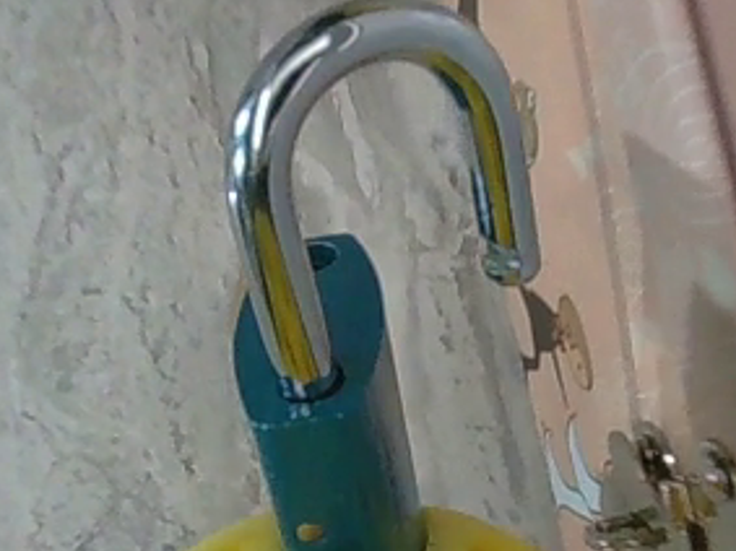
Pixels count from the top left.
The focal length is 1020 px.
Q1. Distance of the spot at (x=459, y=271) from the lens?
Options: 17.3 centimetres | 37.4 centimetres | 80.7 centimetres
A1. 17.3 centimetres

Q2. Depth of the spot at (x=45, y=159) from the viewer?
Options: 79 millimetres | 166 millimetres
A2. 166 millimetres

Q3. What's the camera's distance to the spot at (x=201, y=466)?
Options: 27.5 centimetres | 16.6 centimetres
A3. 16.6 centimetres

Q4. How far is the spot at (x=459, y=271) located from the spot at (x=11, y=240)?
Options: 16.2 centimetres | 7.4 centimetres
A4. 7.4 centimetres

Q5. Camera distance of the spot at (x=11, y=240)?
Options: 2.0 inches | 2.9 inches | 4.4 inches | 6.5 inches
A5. 6.5 inches

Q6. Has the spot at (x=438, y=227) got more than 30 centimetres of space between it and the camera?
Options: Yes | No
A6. No

